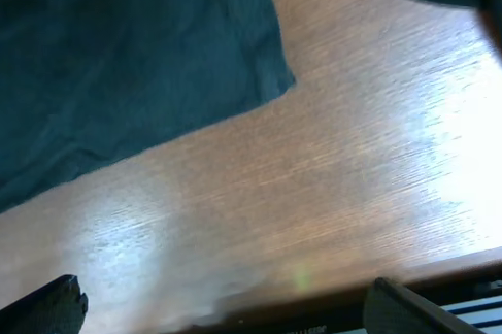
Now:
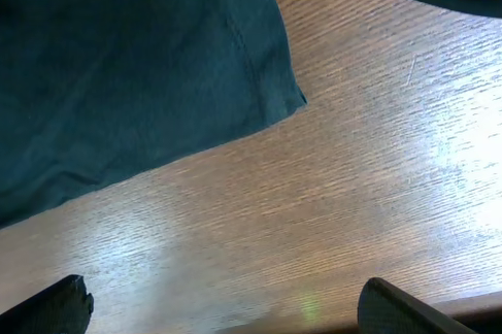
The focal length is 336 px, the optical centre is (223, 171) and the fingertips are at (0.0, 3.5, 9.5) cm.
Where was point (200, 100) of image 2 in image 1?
[203, 80]
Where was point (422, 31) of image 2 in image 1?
[394, 20]
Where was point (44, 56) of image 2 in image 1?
[63, 41]
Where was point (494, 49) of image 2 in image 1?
[455, 36]
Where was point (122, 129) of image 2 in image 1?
[132, 107]
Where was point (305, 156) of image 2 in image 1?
[296, 131]
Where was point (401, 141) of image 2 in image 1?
[379, 118]
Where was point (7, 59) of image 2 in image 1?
[30, 44]
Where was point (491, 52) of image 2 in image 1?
[453, 38]
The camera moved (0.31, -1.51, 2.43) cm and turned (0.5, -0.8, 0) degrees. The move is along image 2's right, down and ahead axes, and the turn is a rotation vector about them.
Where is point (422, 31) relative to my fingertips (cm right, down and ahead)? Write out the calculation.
Same point in image 1: (394, 20)
Lens distortion: small
Without the rotation = (394, 20) rotated by (-0.5, 0.8, 0) degrees = (399, 22)
Disparity in x = 399 − 422 = -23 px
Pixels from centre = 399 − 223 = 176 px
Depth = (focal length × move right − pixels from centre × move ahead) ÷ disparity = (336 × 0.31 − 176 × 2.43) ÷ (-23) = (104.16 − 427.68) ÷ (-23) = -323.52 ÷ (-23) = 14.1 cm
Right of the camera = (x − centre x) × depth ÷ focal length = (422 − 223) × 14.1 ÷ 336 = 8.4 cm
Down from the camera = (y − centre y) × depth ÷ focal length = (31 − 171) × 14.1 ÷ 336 = -5.9 cm
From the fingertips = (right, down, depth) − fingertips = (8.4, -5.9, 14.1) − (0.0, 3.5, 9.5) = (8.4, -9.4, 4.6) cm
Is that point where the fingertips would close? no
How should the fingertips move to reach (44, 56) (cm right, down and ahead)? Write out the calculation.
Same point in image 1: (63, 41)
Lens distortion: small
Without the rotation = (63, 41) rotated by (-0.5, 0.8, 0) degrees = (69, 45)
Disparity in x = 69 − 44 = 25 px
Pixels from centre = 69 − 223 = -154 px
Depth = (focal length × move right − pixels from centre × move ahead) ÷ disparity = (336 × 0.31 − (-154) × 2.43) ÷ 25 = (104.16 − (-374.22)) ÷ 25 = 478.38 ÷ 25 = 19.1 cm
Right of the camera = (x − centre x) × depth ÷ focal length = (44 − 223) × 19.1 ÷ 336 = -10.2 cm
Down from the camera = (y − centre y) × depth ÷ focal length = (56 − 171) × 19.1 ÷ 336 = -6.5 cm
From the fingertips = (right, down, depth) − fingertips = (-10.2, -6.5, 19.1) − (0.0, 3.5, 9.5) = (-10.2, -10.0, 9.6) cm
Is that point where the fingertips would close? no
